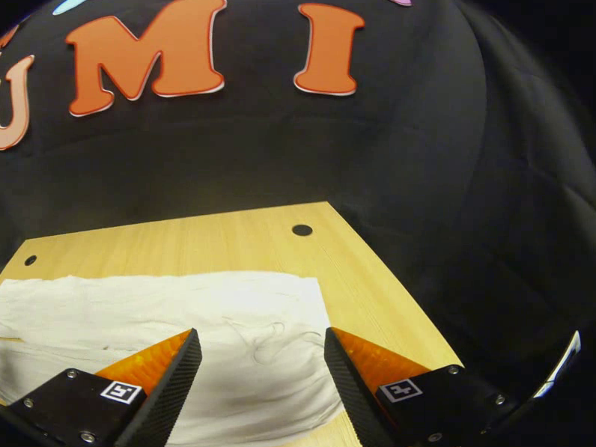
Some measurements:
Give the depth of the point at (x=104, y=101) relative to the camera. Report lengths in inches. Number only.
12.7
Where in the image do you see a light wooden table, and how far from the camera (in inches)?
(x=198, y=243), 20.3 inches
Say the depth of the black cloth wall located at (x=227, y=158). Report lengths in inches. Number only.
21.8
